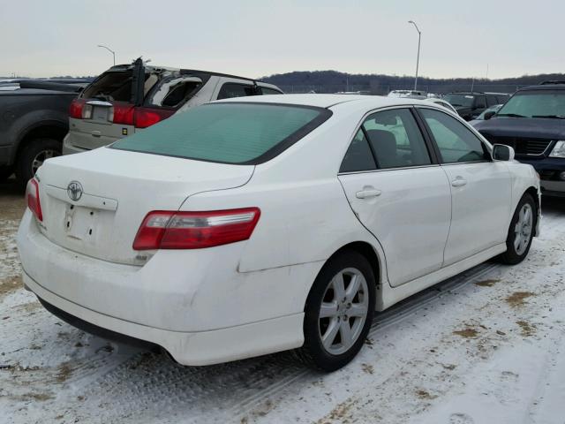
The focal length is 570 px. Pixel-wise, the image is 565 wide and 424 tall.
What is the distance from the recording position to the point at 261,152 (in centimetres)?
304

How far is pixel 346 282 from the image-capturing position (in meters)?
3.28

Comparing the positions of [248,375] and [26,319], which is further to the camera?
[26,319]

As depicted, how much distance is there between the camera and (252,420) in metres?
2.79

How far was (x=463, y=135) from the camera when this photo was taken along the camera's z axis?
15.3 feet

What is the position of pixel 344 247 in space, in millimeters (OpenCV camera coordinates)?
(346, 199, 3168)

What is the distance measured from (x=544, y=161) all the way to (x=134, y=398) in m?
6.56

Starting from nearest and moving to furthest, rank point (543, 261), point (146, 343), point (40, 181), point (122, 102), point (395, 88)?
1. point (146, 343)
2. point (40, 181)
3. point (543, 261)
4. point (122, 102)
5. point (395, 88)

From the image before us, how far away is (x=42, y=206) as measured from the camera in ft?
10.4

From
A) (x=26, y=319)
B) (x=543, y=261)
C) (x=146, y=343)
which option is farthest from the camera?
(x=543, y=261)

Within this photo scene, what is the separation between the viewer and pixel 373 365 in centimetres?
338

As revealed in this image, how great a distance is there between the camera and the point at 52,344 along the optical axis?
140 inches

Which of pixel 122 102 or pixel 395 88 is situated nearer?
pixel 122 102

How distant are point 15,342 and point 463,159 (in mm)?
3447

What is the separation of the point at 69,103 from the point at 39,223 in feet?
17.5

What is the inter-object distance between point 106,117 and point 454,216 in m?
4.63

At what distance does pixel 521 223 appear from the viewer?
17.6 feet

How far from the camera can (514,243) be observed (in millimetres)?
5227

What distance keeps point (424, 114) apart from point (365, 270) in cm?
149

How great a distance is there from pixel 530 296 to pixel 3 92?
6.70 m

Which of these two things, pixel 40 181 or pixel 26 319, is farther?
pixel 26 319

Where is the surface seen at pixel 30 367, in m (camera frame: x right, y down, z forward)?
(-1.44, 0.89, 3.25)

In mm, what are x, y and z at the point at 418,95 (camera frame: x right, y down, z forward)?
(5524, -4701, 23062)
